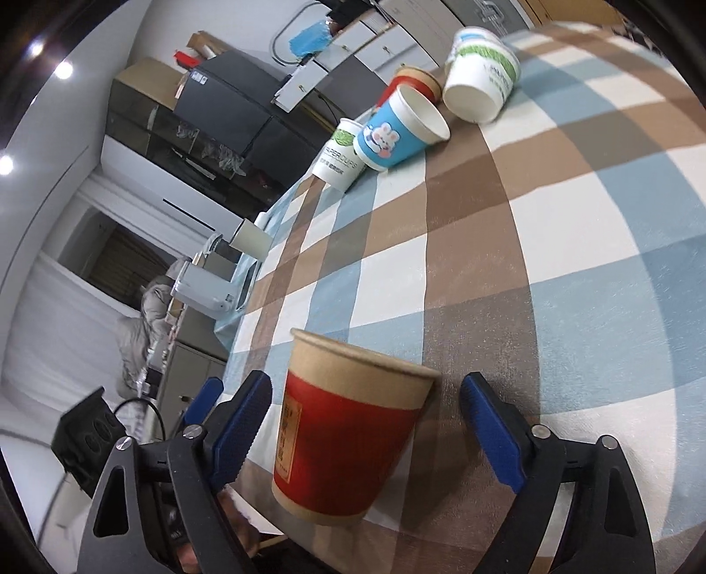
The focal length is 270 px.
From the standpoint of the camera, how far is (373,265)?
0.221 m

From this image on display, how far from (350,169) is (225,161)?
7.956ft

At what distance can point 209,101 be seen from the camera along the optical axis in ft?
4.375

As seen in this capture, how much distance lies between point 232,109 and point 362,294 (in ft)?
6.943

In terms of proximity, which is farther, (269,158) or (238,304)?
(269,158)

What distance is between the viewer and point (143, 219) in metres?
2.296

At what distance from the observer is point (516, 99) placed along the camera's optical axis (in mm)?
179

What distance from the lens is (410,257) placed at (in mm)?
194

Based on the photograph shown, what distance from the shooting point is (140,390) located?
29.80 inches

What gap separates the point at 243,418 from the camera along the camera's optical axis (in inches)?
3.34

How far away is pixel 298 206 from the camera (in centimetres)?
47.0

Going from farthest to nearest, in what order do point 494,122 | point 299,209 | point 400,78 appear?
point 299,209 > point 400,78 > point 494,122

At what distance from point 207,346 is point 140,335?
1.046 metres

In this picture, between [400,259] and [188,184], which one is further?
[188,184]

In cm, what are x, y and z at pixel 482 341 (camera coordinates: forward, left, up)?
(12.7, -5.9, -1.8)

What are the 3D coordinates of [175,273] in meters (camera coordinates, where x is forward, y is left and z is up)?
(1.670, 1.426, 0.237)

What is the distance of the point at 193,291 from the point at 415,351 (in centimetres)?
83.3

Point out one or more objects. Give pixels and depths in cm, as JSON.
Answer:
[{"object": "cup", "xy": [349, 437], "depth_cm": 9.5}]
